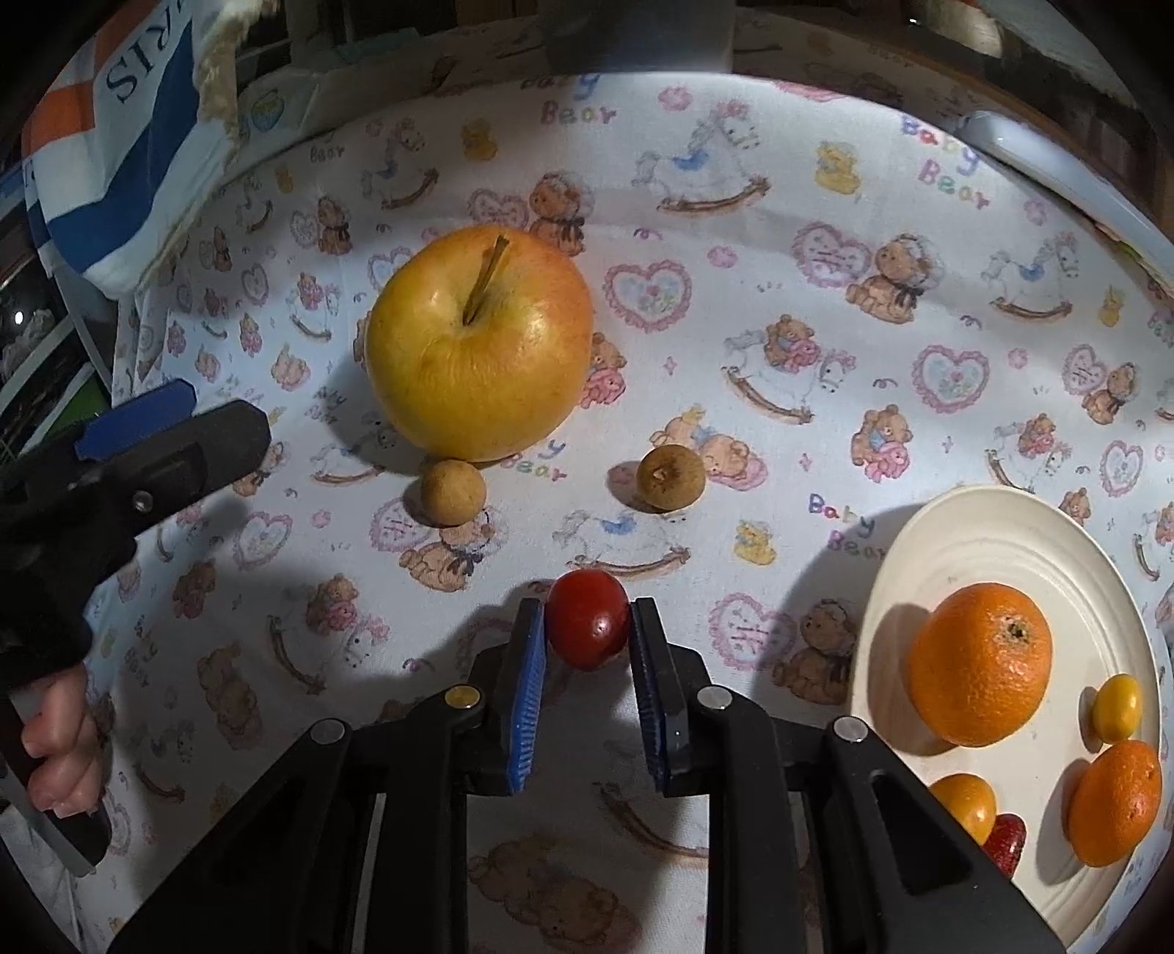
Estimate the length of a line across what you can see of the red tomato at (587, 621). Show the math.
True size ≈ 2.7 cm
Edges: (587, 569), (587, 670)
Size in the image = 670 − 569 = 101 px
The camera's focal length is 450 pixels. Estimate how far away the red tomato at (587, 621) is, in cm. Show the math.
Distance = focal length × true size / size in the image = 450 × 2.7 / 101 = 12.0 cm
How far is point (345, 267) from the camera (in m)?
0.20
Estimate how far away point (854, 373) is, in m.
0.15
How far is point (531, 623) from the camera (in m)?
0.10
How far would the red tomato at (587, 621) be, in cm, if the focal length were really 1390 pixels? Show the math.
Distance = focal length × true size / size in the image = 1390 × 2.7 / 101 = 37.2 cm
